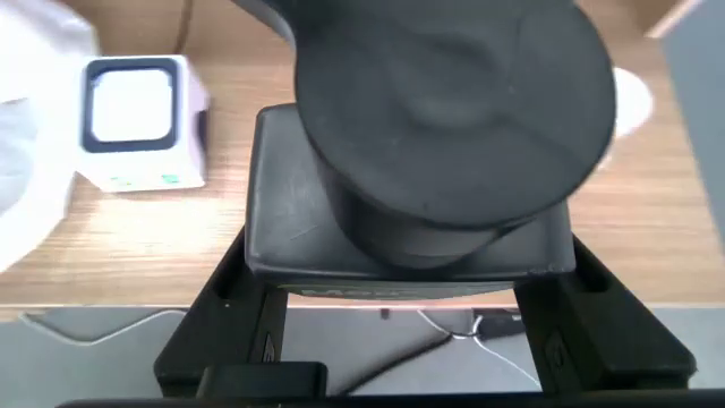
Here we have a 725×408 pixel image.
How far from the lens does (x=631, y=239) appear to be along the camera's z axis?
1.268 ft

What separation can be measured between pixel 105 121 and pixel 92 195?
8.3cm

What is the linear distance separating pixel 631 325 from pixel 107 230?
15.84 inches

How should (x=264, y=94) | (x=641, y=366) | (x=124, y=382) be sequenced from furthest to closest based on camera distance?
1. (x=124, y=382)
2. (x=264, y=94)
3. (x=641, y=366)

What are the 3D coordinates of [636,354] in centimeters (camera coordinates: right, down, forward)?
(5.2, 2.9, 6.8)

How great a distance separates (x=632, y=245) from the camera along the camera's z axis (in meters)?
0.385

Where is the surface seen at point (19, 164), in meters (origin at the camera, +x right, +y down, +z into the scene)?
(-0.332, -0.036, 0.361)

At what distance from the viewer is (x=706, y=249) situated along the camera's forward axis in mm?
390

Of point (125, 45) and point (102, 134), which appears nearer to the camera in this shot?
point (102, 134)

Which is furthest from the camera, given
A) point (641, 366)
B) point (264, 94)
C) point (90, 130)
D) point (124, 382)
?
point (124, 382)

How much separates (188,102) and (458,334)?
0.986 meters

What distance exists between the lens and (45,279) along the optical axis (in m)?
0.332

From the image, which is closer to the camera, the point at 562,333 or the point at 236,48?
the point at 562,333

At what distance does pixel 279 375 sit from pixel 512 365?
3.849 feet

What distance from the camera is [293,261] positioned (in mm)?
73

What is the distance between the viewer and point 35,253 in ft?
1.108

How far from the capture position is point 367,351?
975 millimetres

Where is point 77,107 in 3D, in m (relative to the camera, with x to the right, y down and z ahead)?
(-0.245, -0.082, 0.321)

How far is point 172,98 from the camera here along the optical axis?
0.328 meters

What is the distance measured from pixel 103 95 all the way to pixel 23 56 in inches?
4.31

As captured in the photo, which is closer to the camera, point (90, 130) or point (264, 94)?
point (90, 130)

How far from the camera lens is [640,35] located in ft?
1.563
